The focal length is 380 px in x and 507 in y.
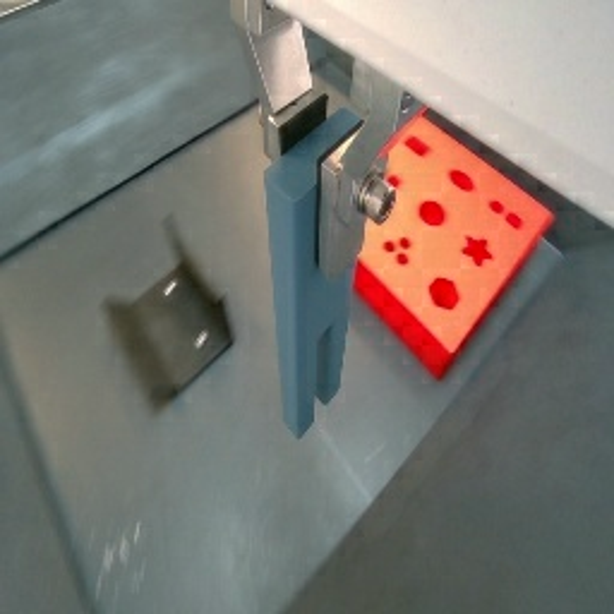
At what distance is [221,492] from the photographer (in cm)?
38.4

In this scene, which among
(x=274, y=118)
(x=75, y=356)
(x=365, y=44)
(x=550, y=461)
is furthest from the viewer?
(x=75, y=356)

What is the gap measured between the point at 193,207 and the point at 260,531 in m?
0.36

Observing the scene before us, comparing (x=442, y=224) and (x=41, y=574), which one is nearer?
(x=41, y=574)

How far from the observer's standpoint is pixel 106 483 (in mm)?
388

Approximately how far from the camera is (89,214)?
0.55 metres

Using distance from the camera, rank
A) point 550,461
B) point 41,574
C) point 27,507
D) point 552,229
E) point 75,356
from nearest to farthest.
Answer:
1. point 550,461
2. point 41,574
3. point 27,507
4. point 75,356
5. point 552,229

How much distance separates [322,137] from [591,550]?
0.853 feet

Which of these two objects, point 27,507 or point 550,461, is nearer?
point 550,461

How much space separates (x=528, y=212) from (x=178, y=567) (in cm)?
51.4

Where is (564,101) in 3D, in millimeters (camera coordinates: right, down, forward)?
(42, -24, 59)

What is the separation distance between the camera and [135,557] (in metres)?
0.36

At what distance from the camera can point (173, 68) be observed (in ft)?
1.96

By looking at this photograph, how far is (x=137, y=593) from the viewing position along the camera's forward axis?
34.6 cm

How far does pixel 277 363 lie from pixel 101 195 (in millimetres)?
347

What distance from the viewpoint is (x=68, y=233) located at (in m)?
0.54

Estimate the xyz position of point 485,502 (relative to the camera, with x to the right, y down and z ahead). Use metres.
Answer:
(0.150, 0.119, 0.301)

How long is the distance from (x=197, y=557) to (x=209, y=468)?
0.210ft

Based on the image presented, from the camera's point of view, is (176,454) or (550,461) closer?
(550,461)

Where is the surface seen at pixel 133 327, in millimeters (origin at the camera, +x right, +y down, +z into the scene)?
(-199, 18, 445)

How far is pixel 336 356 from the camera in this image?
0.710 feet

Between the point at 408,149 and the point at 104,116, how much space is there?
1.485 ft

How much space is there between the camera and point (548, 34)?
0.06 metres
